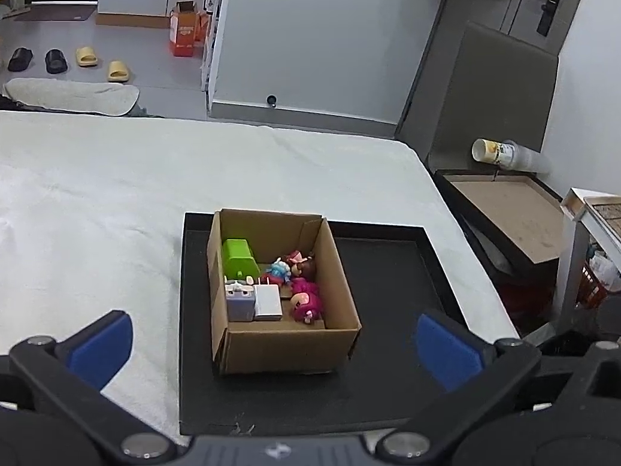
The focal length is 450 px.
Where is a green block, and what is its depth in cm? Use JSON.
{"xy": [238, 256], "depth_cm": 56.0}
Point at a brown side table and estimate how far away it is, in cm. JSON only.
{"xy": [514, 215], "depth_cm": 92.5}
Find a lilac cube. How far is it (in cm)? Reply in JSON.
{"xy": [240, 299], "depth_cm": 51.8}
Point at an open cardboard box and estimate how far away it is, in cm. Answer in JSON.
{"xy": [281, 347], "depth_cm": 44.7}
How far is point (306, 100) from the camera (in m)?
1.93
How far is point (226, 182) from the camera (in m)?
0.78
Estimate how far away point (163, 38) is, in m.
2.51
